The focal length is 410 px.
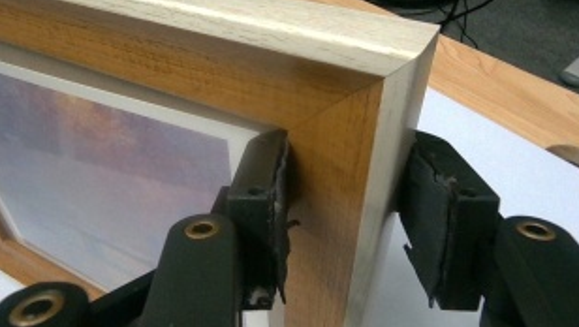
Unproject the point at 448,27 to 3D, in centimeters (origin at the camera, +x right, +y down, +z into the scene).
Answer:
(58.4, -50.1, 145.7)

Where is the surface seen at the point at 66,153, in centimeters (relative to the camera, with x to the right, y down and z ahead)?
(-9.6, -0.5, 17.8)

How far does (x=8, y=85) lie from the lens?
0.17 m

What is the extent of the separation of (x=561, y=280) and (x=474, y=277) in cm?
2.2

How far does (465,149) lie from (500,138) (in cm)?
3.1

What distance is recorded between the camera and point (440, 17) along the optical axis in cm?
149.7

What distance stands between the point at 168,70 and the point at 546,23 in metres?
1.69

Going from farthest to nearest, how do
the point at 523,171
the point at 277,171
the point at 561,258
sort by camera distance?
the point at 523,171, the point at 277,171, the point at 561,258

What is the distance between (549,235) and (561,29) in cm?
168.0

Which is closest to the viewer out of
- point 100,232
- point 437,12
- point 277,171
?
point 277,171

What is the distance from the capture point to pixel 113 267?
8.71 inches

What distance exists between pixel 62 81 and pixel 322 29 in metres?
0.11

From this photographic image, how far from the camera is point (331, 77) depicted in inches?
3.16

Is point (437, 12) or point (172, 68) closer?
point (172, 68)

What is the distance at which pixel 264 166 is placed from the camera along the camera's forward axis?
3.19 inches

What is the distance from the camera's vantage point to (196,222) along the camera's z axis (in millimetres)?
70

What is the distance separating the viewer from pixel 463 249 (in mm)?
75

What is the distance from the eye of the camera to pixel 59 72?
140mm

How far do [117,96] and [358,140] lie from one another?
8.0cm

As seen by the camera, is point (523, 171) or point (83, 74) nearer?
point (83, 74)

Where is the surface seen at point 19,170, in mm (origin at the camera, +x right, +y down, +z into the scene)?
(-135, 3, 208)

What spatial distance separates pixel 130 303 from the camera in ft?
0.22

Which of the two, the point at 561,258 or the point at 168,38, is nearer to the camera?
the point at 561,258
